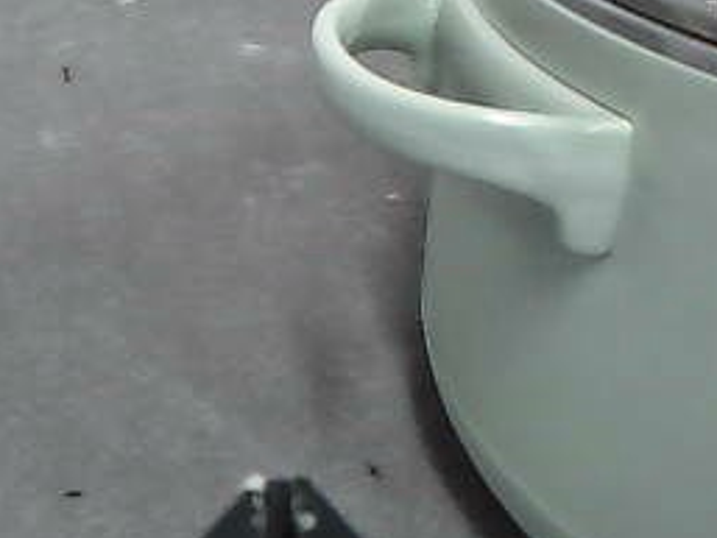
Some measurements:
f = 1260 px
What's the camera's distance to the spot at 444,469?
31.5 cm

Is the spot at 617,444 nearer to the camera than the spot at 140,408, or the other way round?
The spot at 617,444

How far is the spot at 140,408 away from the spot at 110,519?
4.2 cm

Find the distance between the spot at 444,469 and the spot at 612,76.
13.9 cm

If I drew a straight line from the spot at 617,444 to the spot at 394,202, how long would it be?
20.5 cm

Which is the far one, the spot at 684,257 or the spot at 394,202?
The spot at 394,202

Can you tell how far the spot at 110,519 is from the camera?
29.8 cm

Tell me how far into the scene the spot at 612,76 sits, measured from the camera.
20.4 cm

